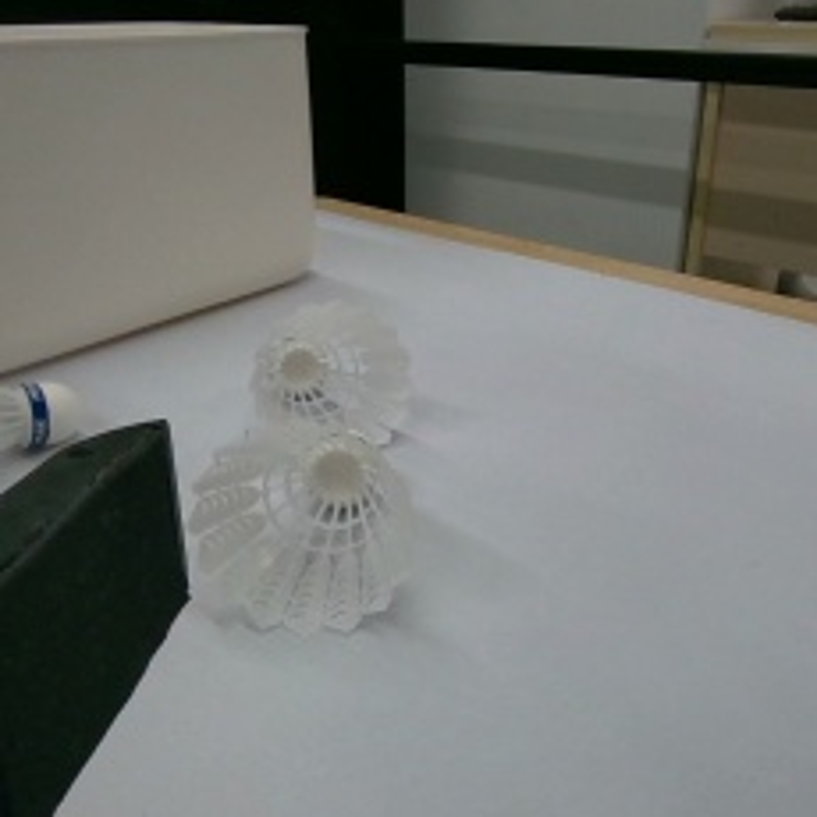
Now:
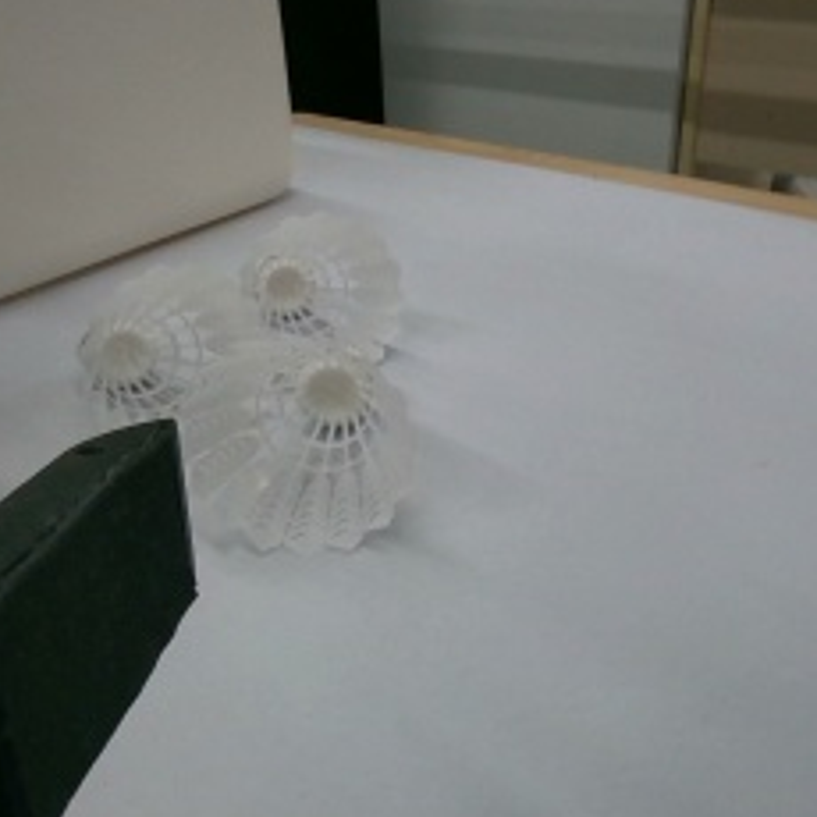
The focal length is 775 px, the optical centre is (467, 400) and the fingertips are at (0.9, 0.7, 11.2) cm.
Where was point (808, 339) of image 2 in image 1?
[806, 440]
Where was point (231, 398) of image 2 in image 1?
[241, 476]
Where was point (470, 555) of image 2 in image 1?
[466, 642]
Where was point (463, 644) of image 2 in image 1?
[454, 732]
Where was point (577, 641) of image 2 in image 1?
[567, 732]
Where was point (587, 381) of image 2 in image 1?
[588, 474]
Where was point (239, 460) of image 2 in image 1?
[245, 537]
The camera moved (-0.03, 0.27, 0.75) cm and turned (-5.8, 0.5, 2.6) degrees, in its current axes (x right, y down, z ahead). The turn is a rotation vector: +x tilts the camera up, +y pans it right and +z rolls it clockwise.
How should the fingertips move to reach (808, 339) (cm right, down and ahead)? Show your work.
Same point in image 1: (806, 440)
Lens distortion: small, but the point shifts too little to triangulate reliably
Estimated depth ~ 30.7 cm
Right of the camera = (x - centre x) * depth / focal length = (808 - 467) * 30.7 / 775 = 13.5 cm
Down from the camera = (y - centre y) * depth / focal length = (339 - 400) * 30.7 / 775 = -2.4 cm
Offset = (right, down, depth) - fingertips = (13.5, -2.4, 30.7) - (0.9, 0.7, 11.2) = (12.6, -3.1, 19.5) cm
Would closing now pinch that exact spot? no
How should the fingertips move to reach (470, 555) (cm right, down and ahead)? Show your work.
Same point in image 1: (466, 642)
Lens distortion: small
Corrected for the turn = (466, 642) rotated by (5.8, -0.5, -2.6) degrees = (468, 558)
Disparity in y = 558 - 555 = 3 px, too small to triangulate
Estimated depth ~ 21.4 cm
Right of the camera = (x - centre x) * depth / focal length = (470 - 467) * 21.4 / 775 = 0.1 cm
Down from the camera = (y - centre y) * depth / focal length = (555 - 400) * 21.4 / 775 = 4.3 cm
Offset = (right, down, depth) - fingertips = (0.1, 4.3, 21.4) - (0.9, 0.7, 11.2) = (-0.8, 3.6, 10.2) cm
Would closing now pinch that exact spot? no
